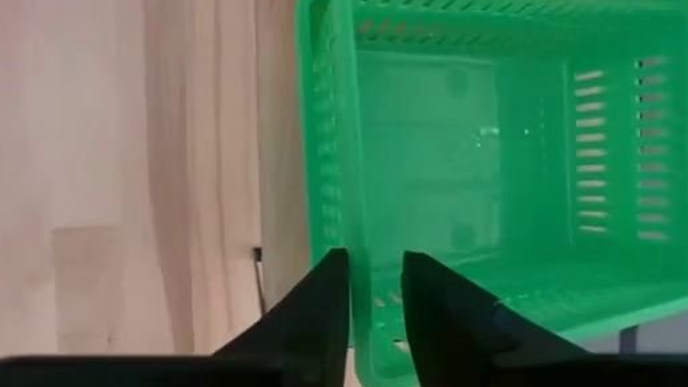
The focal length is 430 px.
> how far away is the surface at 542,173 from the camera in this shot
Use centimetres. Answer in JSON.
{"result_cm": 21.8}
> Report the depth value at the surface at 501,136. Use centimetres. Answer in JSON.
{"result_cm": 21.0}
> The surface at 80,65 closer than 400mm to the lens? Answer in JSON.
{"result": true}
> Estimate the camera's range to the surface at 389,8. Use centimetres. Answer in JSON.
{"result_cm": 15.5}
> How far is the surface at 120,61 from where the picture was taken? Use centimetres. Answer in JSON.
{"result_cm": 30.3}
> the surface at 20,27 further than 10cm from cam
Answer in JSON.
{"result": true}
